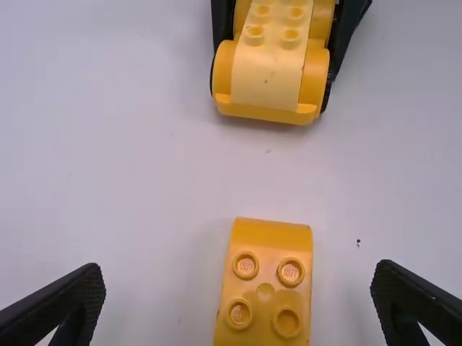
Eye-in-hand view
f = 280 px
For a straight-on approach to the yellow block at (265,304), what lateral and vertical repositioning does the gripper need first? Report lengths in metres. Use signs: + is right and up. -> [+0.009, -0.008]
